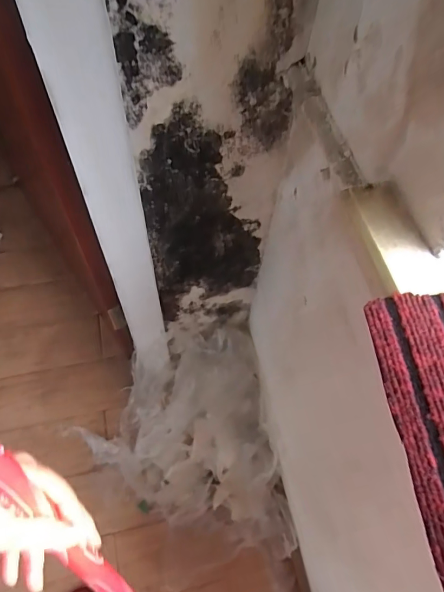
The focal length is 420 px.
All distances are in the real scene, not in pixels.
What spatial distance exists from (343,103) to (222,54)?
14.4cm

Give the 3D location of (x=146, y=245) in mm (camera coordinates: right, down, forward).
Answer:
(-126, -84, 707)

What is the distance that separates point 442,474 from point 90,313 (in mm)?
1151

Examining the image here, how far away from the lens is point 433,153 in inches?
12.20

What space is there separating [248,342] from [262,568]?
51.9 cm

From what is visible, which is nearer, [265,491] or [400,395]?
[400,395]

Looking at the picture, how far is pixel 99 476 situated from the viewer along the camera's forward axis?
1.029 metres

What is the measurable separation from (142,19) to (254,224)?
15.32 inches

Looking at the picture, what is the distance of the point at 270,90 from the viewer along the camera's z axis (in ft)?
1.698

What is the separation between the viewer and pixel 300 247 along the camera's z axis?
2.042 ft

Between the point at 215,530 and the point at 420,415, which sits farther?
the point at 215,530

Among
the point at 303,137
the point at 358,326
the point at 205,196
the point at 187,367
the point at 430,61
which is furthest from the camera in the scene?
the point at 187,367

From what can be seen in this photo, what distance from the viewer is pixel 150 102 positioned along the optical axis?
19.47 inches

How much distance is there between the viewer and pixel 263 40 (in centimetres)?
46.0

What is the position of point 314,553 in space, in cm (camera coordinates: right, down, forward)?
(18.1, 50.4, 82.8)

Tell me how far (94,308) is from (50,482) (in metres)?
1.000

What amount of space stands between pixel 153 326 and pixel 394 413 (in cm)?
72.7

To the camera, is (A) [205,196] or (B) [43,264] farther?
(B) [43,264]

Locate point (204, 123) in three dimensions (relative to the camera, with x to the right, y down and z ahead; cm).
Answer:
(-2.2, -22.0, 54.0)

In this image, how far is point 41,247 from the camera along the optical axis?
4.510ft

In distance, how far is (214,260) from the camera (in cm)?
81.3

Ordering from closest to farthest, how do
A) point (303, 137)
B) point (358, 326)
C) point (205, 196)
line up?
point (358, 326)
point (303, 137)
point (205, 196)

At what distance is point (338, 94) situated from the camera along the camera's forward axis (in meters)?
0.438
